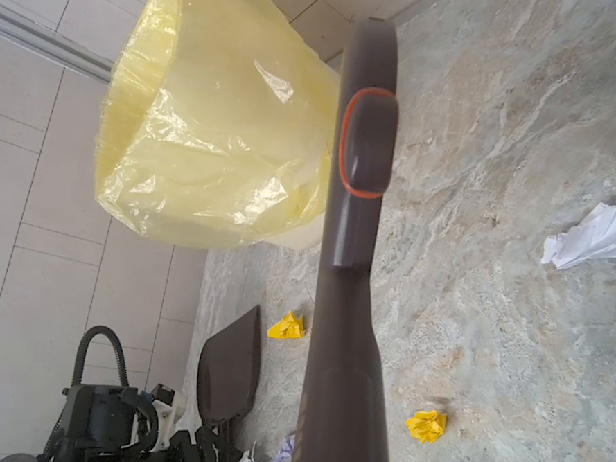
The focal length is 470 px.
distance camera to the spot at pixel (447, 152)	0.483 m.
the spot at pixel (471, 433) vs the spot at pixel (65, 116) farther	The spot at pixel (65, 116).
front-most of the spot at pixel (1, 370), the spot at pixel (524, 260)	The spot at pixel (524, 260).
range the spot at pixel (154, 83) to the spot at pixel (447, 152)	0.362 m.
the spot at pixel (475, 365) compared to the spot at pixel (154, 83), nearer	The spot at pixel (475, 365).
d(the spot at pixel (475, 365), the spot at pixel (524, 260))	0.093 m.
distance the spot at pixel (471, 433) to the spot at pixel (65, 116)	0.796 m.
